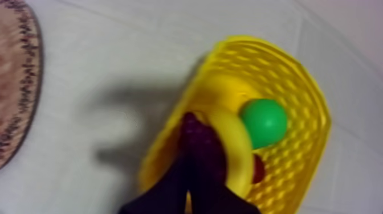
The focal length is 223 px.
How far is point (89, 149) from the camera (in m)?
0.25
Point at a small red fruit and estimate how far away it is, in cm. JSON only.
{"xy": [259, 169], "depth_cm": 26.9}
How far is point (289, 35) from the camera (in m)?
0.35
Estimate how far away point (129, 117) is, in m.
0.27
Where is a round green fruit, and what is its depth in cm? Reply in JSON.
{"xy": [264, 121], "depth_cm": 25.7}
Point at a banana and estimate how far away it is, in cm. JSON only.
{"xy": [235, 145], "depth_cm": 23.9}
